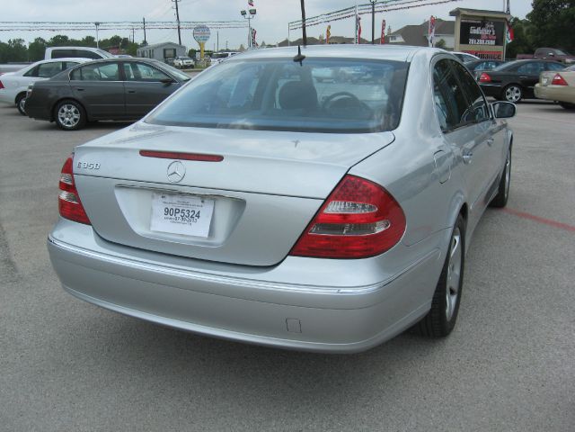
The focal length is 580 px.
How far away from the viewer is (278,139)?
2.65m

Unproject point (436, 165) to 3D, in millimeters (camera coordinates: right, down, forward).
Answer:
(721, -246, 2809)

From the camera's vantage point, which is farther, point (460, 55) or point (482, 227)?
point (460, 55)

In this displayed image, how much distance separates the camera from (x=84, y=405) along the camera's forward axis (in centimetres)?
265

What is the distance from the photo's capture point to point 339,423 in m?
2.51

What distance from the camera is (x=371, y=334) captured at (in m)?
2.38

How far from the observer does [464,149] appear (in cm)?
341

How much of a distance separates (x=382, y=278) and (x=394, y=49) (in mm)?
1738

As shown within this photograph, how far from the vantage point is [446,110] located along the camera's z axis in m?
3.36

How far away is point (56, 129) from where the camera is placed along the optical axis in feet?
43.3

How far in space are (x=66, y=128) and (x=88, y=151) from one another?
10.9m

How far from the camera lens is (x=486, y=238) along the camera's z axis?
4.98m

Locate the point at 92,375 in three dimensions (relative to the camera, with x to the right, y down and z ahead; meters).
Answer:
(-0.98, 0.80, 2.91)

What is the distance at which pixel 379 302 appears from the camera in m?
2.32

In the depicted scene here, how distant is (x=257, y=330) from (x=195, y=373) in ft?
2.33

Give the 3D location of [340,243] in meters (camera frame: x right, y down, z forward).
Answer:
(0.21, 0.11, 2.29)

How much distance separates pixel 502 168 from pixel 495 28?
3446 cm

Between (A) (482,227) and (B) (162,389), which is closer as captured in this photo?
(B) (162,389)

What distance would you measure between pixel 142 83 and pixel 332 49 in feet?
31.5

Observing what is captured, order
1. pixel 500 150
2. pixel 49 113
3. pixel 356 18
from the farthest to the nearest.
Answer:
pixel 356 18 → pixel 49 113 → pixel 500 150

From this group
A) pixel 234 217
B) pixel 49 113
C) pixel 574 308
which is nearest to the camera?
pixel 234 217

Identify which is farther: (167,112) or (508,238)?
(508,238)

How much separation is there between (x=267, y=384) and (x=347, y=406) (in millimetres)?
417
